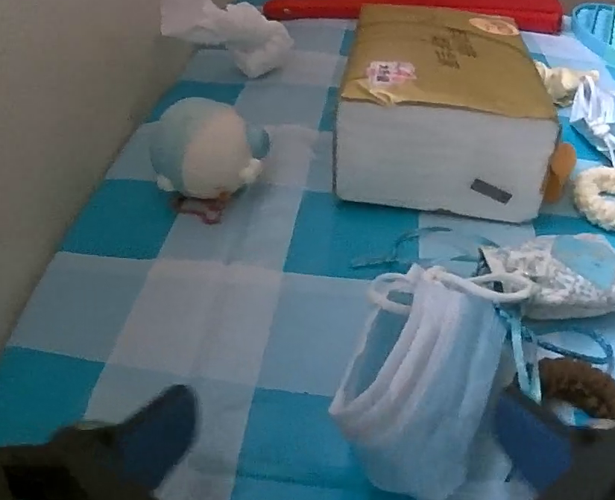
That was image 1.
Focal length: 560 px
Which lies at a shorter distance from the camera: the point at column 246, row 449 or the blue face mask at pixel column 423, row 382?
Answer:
The blue face mask at pixel column 423, row 382
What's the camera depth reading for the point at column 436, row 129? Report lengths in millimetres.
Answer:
228 millimeters
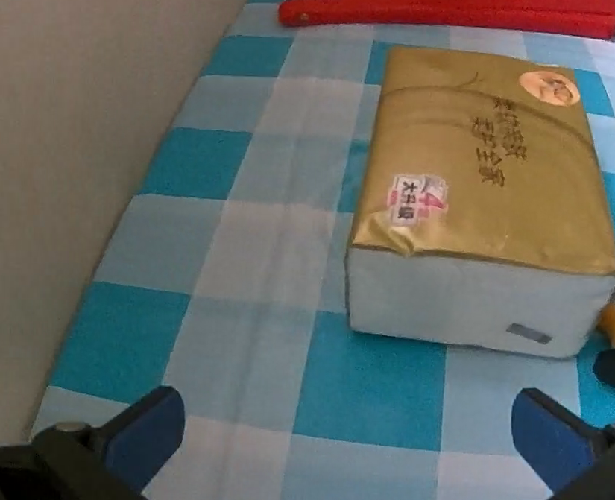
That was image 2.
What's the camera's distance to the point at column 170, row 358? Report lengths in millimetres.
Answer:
228 millimeters
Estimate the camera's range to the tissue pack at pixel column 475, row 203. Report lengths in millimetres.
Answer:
188 millimeters
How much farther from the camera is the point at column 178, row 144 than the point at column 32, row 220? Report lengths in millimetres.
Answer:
106 millimeters
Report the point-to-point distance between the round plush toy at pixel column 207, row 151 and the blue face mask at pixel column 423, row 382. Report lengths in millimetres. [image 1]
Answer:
149 millimeters
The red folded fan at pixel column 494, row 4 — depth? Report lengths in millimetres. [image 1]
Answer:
466 millimeters
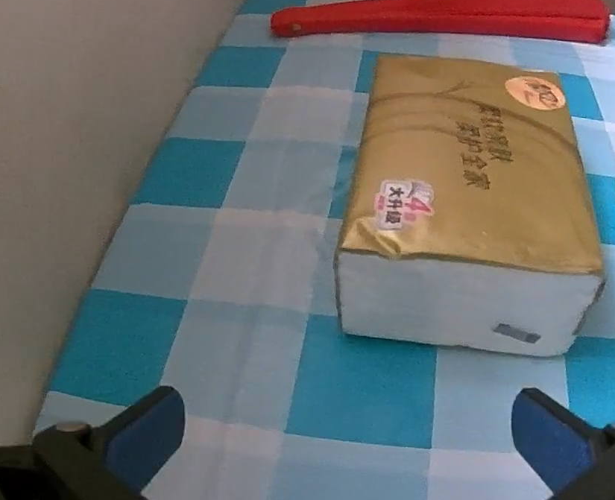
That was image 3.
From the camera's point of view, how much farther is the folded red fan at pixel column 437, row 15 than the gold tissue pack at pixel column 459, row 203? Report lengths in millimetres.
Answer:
202 millimeters
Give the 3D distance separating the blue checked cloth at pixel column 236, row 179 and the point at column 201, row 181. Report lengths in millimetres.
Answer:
19 millimeters
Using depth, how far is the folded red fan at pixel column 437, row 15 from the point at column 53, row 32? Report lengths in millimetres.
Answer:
294 millimeters
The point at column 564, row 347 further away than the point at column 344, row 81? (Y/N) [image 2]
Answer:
N
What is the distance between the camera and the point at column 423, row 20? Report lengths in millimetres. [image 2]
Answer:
393 millimeters
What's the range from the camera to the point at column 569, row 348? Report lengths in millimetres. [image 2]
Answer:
205 millimeters
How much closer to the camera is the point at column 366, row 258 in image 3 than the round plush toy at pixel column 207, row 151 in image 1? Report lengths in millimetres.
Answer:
53 millimeters
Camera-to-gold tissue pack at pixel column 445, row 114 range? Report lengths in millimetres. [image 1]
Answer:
222 millimeters
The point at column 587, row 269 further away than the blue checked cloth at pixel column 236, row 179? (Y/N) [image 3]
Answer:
N
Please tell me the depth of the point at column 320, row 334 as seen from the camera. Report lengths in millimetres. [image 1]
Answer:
209 millimeters
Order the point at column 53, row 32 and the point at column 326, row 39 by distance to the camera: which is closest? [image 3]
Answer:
The point at column 53, row 32
